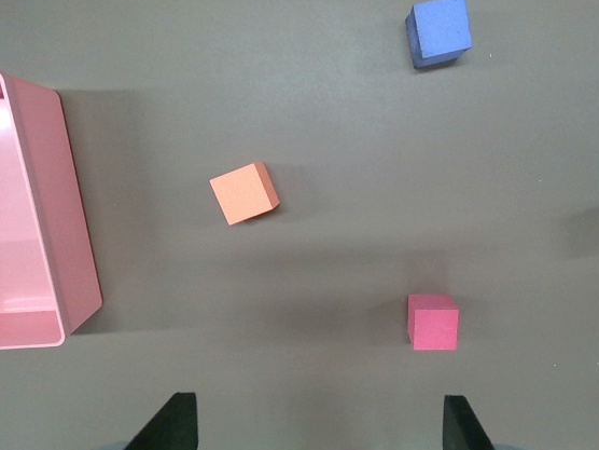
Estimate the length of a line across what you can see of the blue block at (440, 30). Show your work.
Physical size ≈ 7.0 cm
Edges: (408, 37), (468, 24)
Apparent size = sqrt((468 - 408)^2 + (37 - 24)^2) = 61 px
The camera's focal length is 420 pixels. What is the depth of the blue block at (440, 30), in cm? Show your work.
Depth = focal length * physical size / apparent size = 420 * 7.0 / 61 = 48.2 cm
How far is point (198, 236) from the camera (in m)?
0.582
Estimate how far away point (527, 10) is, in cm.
52.2
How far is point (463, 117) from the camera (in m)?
0.551
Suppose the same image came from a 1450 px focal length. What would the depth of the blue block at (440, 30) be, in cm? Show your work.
Depth = focal length * physical size / apparent size = 1450 * 7.0 / 61 = 166.4 cm
